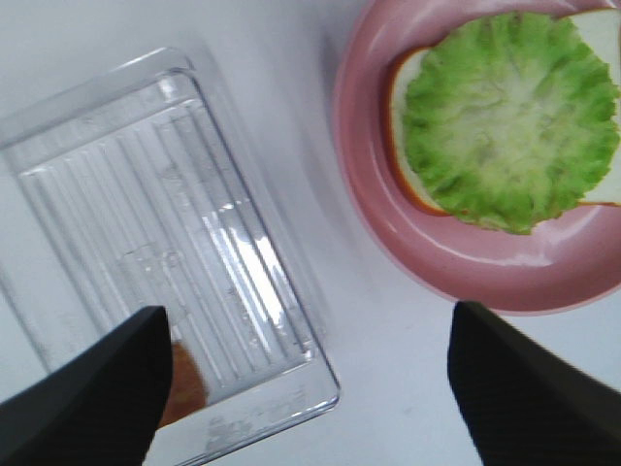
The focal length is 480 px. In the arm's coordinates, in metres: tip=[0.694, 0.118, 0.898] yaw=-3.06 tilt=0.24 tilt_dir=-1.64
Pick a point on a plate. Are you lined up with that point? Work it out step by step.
Plate: at (559, 267)
Going straight down, the gripper lands at: (292, 227)
Error right in the picture ≈ 0.159 m
Error up in the picture ≈ -0.019 m
Picture right, in the arm's axes = (cos(yaw), sin(yaw)) = (cos(-3.06), sin(-3.06)) = (-0.997, -0.082)
Picture up, in the arm's axes = (-sin(yaw), cos(yaw)) = (0.082, -0.997)
Move = error right × picture right + error up × picture up = 0.159 × (-0.997, -0.082) + (-0.019) × (0.082, -0.997) = (-0.160, 0.006) m
New position = tip + move = (0.694, 0.118) + (-0.160, 0.006) = (0.534, 0.124) m
Distance to move = √((-0.160)² + 0.006²) = 0.160 m
Lined up (within 0.02 m)? 0.160 ≥ 0.02, so no
